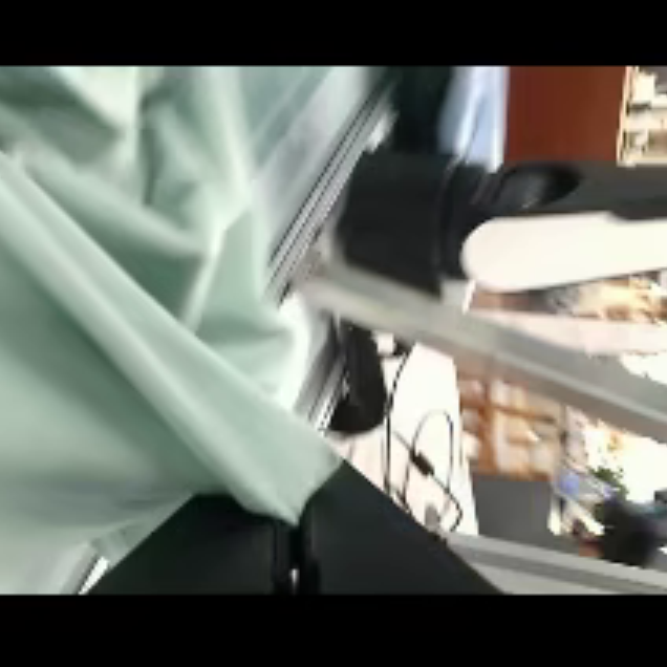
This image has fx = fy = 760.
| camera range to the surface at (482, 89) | 59.2 centimeters |
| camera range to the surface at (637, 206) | 47.2 centimeters |
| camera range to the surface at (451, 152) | 59.6 centimeters |
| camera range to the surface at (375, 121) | 57.4 centimeters |
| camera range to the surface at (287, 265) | 47.9 centimeters |
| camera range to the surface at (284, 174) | 47.1 centimeters |
